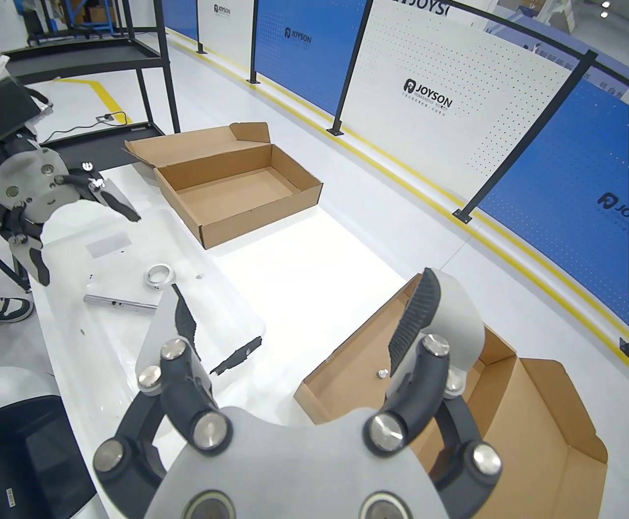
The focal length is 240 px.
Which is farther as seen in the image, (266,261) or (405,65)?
(405,65)

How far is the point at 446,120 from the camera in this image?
1460 millimetres

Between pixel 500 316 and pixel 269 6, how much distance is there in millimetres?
2863

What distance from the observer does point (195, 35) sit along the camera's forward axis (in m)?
2.647

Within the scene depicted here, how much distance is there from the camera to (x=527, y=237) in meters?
1.452

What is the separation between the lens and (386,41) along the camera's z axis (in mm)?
1453

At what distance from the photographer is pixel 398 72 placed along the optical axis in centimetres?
150.7

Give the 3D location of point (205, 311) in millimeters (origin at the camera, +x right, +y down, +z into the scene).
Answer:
(-170, 88, 388)

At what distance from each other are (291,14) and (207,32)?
1.320 metres

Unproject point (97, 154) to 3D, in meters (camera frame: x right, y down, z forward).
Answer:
(-0.719, -0.355, 0.762)

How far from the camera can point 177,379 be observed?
71 millimetres

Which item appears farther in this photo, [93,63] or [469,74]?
[469,74]

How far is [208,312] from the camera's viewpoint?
38.8 centimetres

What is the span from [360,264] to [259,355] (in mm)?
281

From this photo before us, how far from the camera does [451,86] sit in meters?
1.353

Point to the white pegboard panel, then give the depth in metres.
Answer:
(491,98), 1.246 metres

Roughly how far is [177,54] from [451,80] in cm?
306.3

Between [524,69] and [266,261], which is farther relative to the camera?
[524,69]
